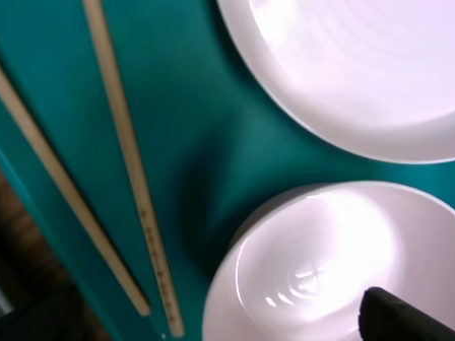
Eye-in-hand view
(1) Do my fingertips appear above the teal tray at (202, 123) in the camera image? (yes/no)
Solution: No.
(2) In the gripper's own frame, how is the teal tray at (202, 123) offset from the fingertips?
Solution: 0.4 inches left, 1.1 inches up and 3.2 inches forward.
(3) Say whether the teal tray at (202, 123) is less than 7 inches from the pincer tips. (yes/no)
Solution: Yes.
